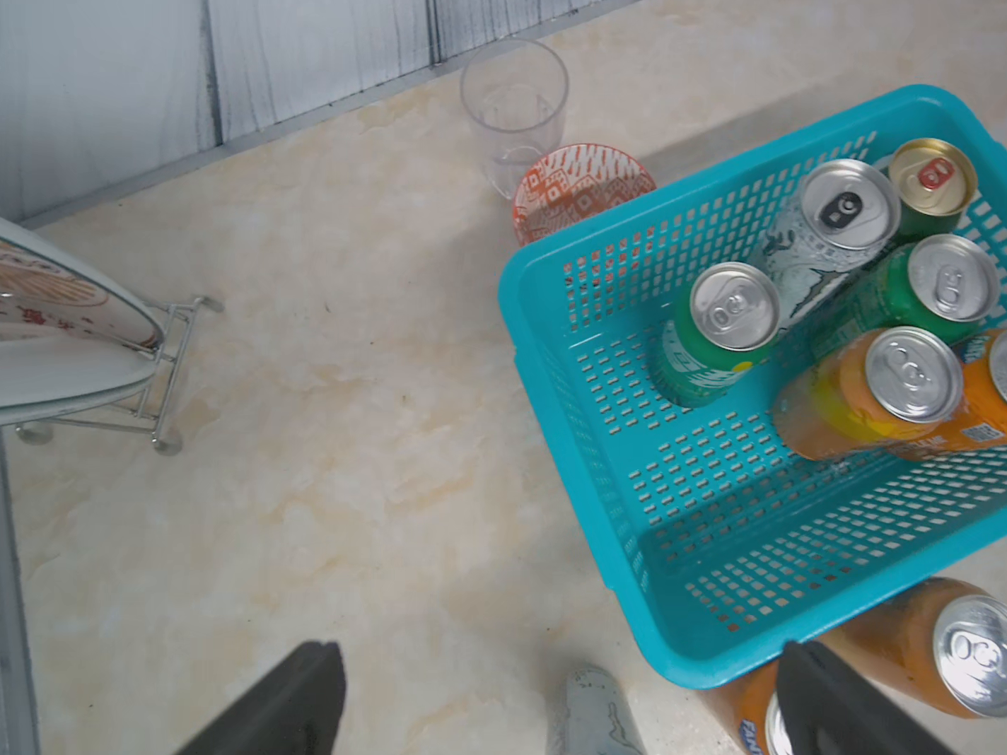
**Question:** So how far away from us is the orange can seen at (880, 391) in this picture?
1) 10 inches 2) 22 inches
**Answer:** 1

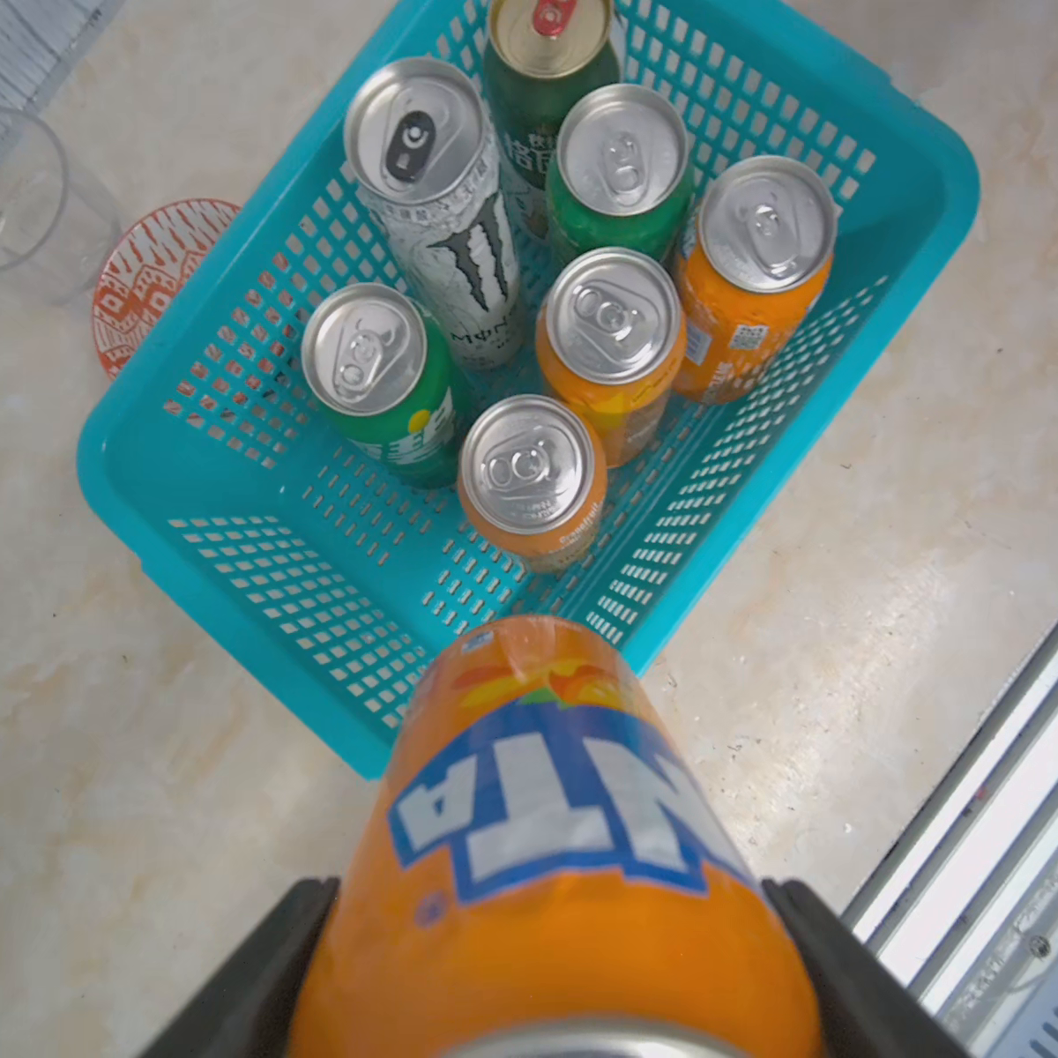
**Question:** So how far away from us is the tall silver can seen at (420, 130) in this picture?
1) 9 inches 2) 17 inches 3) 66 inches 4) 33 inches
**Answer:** 1

